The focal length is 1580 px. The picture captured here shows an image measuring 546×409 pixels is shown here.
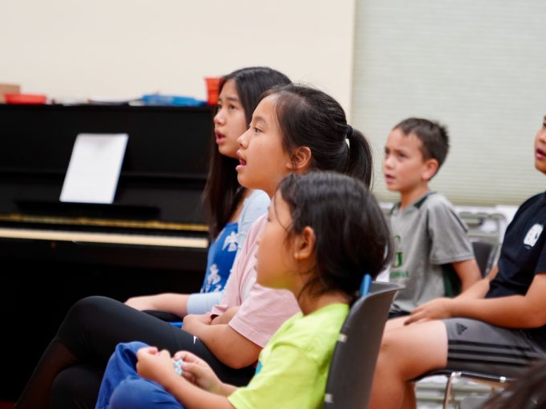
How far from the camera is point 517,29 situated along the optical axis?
8203mm

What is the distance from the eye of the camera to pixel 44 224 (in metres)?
6.66

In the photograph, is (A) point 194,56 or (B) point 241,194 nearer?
(B) point 241,194

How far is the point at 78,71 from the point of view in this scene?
8197 mm

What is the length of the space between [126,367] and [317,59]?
17.4ft

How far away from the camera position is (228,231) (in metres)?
4.36

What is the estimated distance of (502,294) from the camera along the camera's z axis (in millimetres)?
4520

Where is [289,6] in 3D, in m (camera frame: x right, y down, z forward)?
(0.09, -1.01, 8.06)

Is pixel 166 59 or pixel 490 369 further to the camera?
pixel 166 59

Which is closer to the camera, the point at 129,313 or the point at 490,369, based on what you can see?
the point at 129,313

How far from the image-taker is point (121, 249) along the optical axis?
6129mm

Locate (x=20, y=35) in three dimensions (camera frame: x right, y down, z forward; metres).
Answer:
(-1.31, -0.88, 8.20)

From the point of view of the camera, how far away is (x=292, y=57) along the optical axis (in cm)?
804

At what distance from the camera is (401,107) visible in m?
8.26

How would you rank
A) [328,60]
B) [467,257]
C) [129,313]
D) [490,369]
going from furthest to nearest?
[328,60], [467,257], [490,369], [129,313]

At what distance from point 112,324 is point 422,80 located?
5.12 meters

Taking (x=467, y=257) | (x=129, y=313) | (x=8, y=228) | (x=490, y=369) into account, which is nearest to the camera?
(x=129, y=313)

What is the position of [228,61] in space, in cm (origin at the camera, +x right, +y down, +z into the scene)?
(-23, -74, 813)

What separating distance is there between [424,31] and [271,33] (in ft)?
2.68

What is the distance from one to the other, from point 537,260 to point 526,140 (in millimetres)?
3969

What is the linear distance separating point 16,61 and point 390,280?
11.0 feet

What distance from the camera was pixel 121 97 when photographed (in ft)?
26.9

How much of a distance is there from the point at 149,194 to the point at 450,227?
6.15 ft
